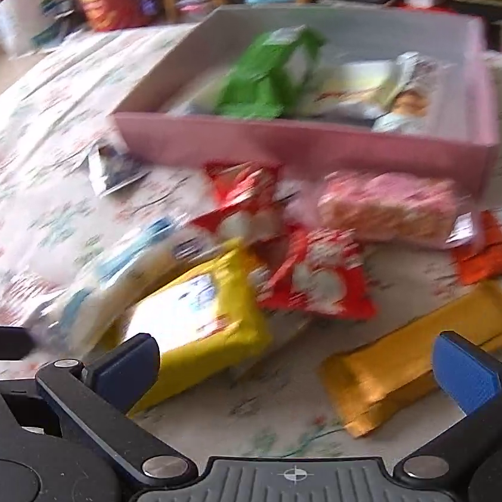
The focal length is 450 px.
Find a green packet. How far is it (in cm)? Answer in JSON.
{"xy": [265, 86], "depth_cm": 29.4}
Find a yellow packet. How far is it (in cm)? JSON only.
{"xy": [371, 381], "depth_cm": 18.0}
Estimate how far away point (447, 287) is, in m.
0.217
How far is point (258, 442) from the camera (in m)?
0.175
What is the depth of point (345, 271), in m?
0.197
